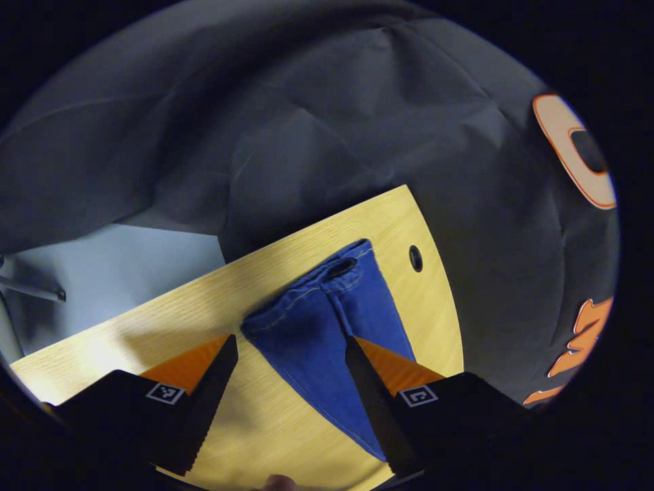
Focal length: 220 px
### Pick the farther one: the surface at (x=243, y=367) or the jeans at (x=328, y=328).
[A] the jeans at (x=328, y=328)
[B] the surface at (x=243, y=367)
A

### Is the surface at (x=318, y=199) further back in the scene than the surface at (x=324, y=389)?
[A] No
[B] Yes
B

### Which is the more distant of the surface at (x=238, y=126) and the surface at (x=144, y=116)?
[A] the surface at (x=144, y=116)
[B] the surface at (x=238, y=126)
B

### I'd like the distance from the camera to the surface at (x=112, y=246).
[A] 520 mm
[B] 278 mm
A

